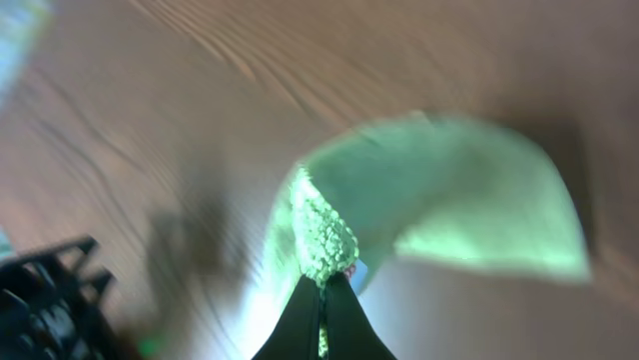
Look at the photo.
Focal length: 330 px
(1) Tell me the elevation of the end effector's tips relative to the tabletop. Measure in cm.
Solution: 21.5 cm
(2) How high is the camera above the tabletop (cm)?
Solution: 30.6 cm
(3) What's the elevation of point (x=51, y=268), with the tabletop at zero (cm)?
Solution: 10.1 cm
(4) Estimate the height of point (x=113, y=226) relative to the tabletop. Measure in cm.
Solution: 0.0 cm
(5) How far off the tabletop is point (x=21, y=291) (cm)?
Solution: 12.1 cm
